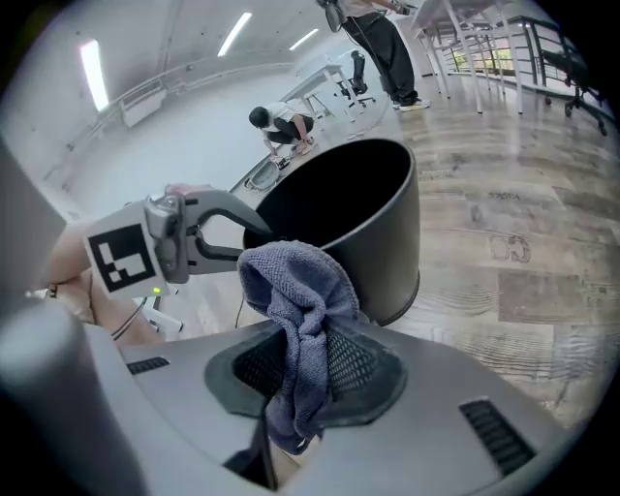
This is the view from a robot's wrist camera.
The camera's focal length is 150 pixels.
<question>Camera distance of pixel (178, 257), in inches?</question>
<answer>From the viewpoint of this photo, pixel (178, 257) is 5.4 in away.</answer>
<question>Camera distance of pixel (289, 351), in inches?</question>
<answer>From the viewpoint of this photo, pixel (289, 351) is 3.7 in away.</answer>
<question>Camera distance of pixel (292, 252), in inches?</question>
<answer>From the viewpoint of this photo, pixel (292, 252) is 3.8 in away.</answer>
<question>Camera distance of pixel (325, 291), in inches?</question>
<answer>From the viewpoint of this photo, pixel (325, 291) is 4.0 in away.</answer>
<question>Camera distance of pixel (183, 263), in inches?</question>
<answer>From the viewpoint of this photo, pixel (183, 263) is 5.7 in away.</answer>
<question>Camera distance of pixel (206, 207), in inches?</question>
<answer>From the viewpoint of this photo, pixel (206, 207) is 5.9 in away.</answer>
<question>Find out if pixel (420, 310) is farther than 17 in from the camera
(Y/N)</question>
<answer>N</answer>
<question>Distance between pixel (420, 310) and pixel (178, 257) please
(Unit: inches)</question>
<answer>As the crow flies, pixel (420, 310) to pixel (178, 257) is 14.6 in.</answer>
